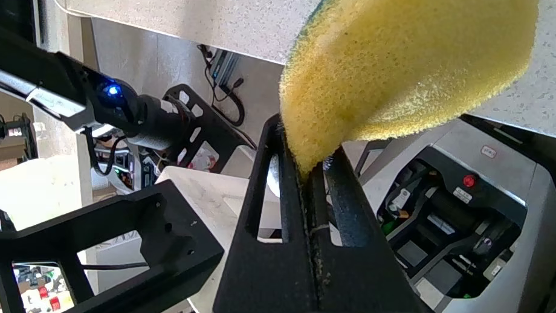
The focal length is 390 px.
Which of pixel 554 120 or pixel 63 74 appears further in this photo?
pixel 63 74

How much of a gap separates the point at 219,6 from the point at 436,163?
2.374ft

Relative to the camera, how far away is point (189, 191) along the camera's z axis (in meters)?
0.340

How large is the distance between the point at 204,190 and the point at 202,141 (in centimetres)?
30.7

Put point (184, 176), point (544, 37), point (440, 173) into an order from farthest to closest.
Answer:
point (440, 173), point (184, 176), point (544, 37)

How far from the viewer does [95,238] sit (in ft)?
1.013

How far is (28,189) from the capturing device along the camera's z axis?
153.9cm

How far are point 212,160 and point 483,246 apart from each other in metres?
0.823

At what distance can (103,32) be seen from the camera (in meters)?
3.210

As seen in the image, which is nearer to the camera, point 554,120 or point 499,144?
point 554,120

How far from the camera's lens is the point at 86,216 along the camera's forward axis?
29.7cm

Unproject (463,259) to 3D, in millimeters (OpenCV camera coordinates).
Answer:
(521, 289, 1125)

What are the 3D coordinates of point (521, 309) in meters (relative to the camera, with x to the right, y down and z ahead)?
(0.565, 0.355, 0.938)

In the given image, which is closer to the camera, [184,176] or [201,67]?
[184,176]

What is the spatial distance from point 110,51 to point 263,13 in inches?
120.91

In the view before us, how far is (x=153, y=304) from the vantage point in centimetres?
26.6

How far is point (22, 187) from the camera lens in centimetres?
153.6

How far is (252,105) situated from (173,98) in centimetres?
122.9

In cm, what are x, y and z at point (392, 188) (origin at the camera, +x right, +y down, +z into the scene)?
(32.7, 9.2, 114.0)

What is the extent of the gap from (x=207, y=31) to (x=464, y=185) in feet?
2.408

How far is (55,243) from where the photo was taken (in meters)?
0.287

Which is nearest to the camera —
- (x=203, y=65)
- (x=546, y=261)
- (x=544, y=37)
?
(x=544, y=37)

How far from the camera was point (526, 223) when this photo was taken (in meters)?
0.888
